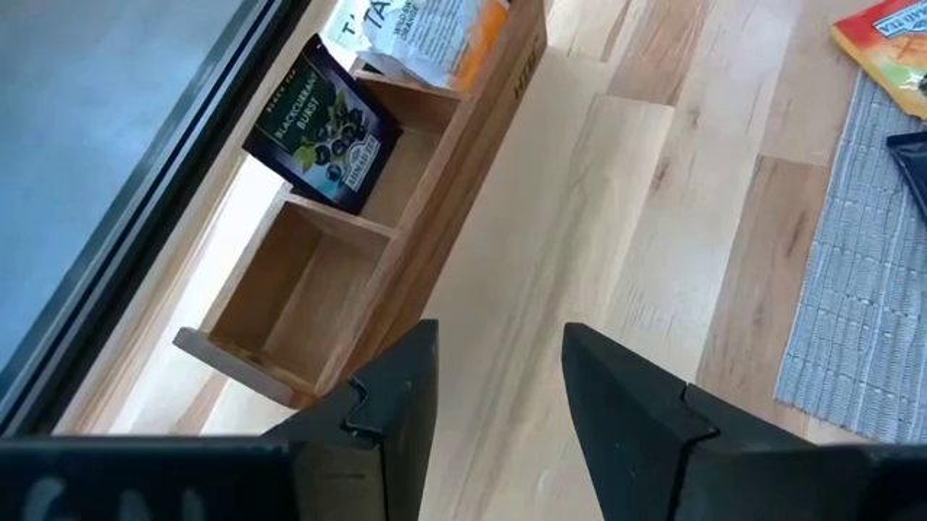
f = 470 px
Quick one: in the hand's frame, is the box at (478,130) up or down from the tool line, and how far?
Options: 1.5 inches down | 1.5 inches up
1.5 inches up
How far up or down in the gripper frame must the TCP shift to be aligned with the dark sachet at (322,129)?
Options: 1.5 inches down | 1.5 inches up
1.5 inches up
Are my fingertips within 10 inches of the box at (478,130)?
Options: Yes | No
Yes
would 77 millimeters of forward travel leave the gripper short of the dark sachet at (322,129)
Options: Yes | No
Yes
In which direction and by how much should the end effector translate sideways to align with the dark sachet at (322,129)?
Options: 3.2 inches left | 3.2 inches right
3.2 inches left
